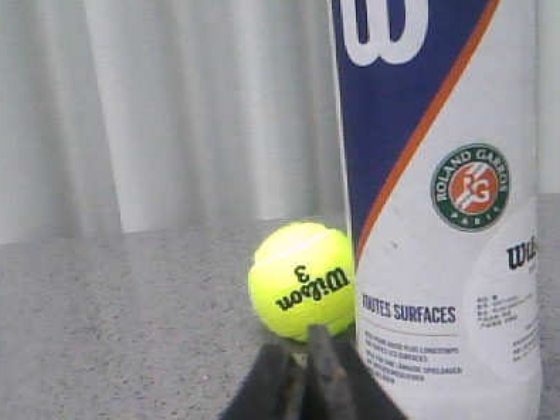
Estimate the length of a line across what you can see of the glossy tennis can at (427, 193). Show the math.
Real size ~ 6.7 cm
Edge pixels: (346, 195), (534, 192)
Size in pixels = sqrt((534 - 346)**2 + (195 - 192)**2) = 188 px
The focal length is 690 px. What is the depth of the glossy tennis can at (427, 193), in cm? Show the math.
Depth = focal length * real size / size in pixels = 690 * 6.7 / 188 = 24.6 cm
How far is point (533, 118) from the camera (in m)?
0.246
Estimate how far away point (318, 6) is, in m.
0.657
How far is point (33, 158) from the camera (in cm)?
69.4
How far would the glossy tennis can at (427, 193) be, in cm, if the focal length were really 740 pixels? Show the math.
Depth = focal length * real size / size in pixels = 740 * 6.7 / 188 = 26.4 cm
